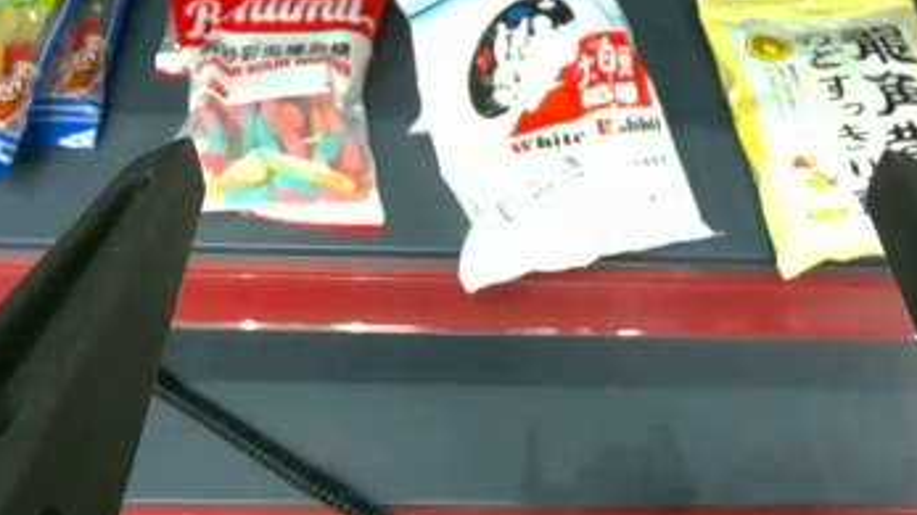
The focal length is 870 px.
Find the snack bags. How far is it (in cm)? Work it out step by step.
Location: (561, 67)
Edge pixels: (421, 110), (637, 57)
Apparent size = √((637 - 421)² + (110 - 57)²) = 222 px
Real size ≈ 11.7 cm
Distance = focal length × real size / apparent size = 870 × 11.7 / 222 = 45.9 cm
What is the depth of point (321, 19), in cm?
49.0
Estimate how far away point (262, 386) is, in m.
0.801
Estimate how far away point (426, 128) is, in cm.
46.9
